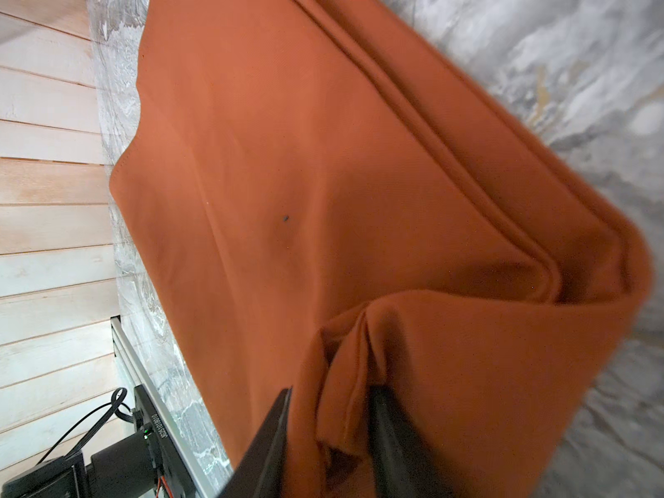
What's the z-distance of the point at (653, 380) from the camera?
approx. 5.4 centimeters
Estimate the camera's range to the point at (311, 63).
approx. 9.8 centimeters
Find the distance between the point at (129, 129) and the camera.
approx. 30.6 centimeters
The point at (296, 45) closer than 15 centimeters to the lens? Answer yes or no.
yes
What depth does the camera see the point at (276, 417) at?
approx. 7.7 centimeters
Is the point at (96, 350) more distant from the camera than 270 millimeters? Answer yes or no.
yes
